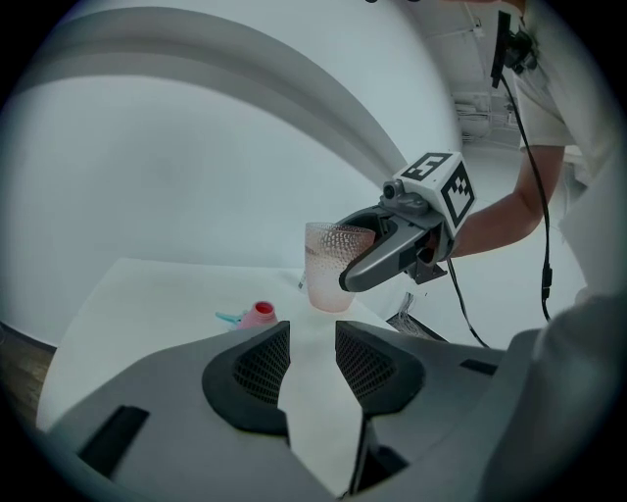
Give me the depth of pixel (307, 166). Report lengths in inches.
It's about 22.1 in away.

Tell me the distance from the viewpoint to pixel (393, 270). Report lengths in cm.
The depth is 12.5 cm.

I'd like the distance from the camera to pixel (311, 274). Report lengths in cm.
Looks like 15.7 cm.

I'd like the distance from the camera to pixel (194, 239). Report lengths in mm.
Somewhere near 421 mm.

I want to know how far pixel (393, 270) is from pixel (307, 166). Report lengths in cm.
Roughly 58.0 cm.

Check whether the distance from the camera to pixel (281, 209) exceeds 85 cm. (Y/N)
N.

